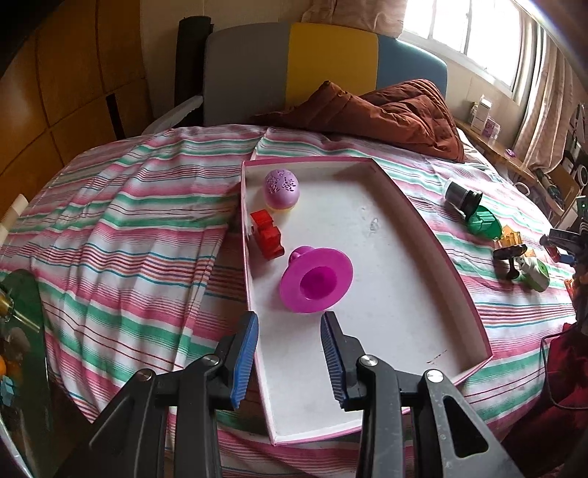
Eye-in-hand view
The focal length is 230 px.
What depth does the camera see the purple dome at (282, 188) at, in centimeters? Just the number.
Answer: 22.7
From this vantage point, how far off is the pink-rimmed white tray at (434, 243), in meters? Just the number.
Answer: 0.194
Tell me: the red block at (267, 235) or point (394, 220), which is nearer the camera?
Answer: red block at (267, 235)
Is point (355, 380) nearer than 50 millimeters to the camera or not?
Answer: No.
